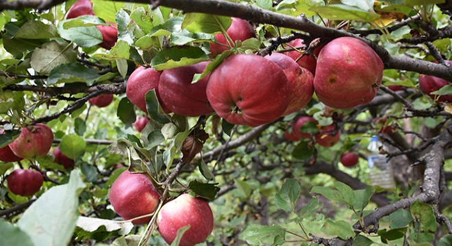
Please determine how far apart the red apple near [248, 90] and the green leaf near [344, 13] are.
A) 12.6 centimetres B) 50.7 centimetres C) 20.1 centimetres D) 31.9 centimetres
A
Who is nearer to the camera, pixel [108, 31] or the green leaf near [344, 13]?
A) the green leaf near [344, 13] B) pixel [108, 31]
A
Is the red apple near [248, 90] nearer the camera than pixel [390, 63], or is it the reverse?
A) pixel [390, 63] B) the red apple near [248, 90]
B
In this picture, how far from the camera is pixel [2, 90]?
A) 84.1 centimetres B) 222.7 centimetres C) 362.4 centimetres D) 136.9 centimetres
A
